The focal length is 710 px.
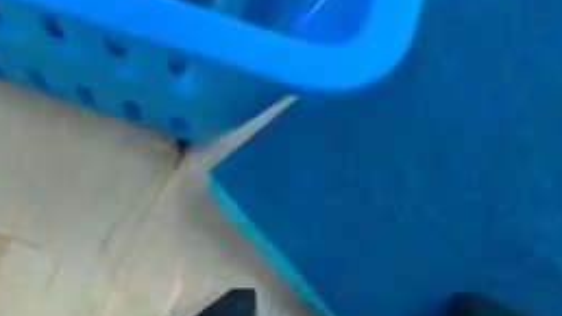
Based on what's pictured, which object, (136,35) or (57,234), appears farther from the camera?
(57,234)

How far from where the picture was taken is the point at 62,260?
4.10 inches

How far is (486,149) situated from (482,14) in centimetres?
2.3

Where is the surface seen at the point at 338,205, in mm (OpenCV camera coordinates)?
(8, 7, 104)

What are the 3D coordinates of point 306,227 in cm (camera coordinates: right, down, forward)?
(0.4, 1.0, 10.3)

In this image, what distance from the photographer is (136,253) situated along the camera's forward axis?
10.6cm

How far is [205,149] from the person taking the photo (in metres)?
0.113

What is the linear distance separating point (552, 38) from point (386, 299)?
0.051m

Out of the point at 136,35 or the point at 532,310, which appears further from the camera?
the point at 532,310

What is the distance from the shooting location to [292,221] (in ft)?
0.336

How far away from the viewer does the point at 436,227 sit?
10.6cm

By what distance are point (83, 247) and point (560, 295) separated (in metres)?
0.072

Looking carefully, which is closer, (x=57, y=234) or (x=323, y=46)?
(x=323, y=46)

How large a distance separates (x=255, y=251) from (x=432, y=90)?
0.037 m

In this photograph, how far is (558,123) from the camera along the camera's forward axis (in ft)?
0.369

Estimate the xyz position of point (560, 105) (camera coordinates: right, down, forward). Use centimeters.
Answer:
(4.5, -0.8, 11.3)

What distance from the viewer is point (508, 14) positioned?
0.381ft

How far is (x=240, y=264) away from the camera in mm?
109

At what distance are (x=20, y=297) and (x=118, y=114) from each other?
0.030 metres

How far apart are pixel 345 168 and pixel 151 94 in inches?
1.29

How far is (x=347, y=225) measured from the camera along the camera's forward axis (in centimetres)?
10.4
